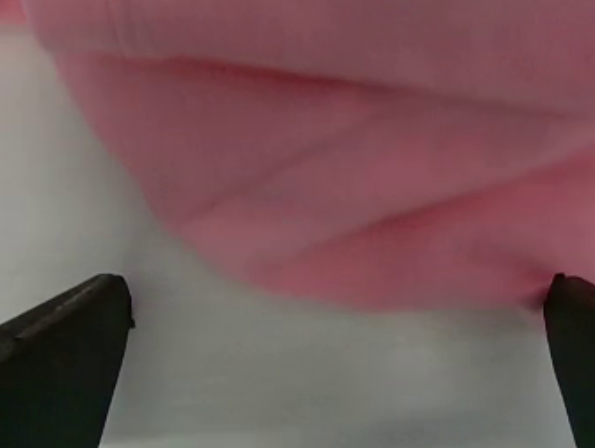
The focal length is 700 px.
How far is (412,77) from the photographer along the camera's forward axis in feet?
0.442

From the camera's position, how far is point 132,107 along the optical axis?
0.474ft

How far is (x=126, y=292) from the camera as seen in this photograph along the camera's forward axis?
0.154 m

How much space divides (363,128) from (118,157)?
0.170 feet

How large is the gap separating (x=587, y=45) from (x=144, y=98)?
0.088 metres

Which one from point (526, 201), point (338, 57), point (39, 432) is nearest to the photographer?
point (39, 432)

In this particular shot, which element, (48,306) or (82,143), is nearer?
(48,306)

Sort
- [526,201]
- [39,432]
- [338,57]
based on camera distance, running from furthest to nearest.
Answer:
[526,201], [338,57], [39,432]

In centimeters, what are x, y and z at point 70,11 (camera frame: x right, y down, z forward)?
(-4.1, -3.8, 12.6)

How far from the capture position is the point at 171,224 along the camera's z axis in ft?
0.500

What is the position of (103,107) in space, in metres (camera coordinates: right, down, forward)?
(-0.040, -0.024, 0.146)

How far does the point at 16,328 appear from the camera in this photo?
0.113 meters

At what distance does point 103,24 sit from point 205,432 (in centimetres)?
9.2

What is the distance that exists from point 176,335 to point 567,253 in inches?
3.54

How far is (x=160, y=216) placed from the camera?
15.2 cm

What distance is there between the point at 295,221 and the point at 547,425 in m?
0.078

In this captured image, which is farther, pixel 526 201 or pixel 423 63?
pixel 526 201

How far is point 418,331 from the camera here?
164 mm

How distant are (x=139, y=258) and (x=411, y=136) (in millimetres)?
67

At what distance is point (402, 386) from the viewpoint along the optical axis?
164 millimetres

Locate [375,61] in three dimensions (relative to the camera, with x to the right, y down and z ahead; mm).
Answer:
(15, -31, 132)

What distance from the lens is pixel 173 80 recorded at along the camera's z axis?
0.143m
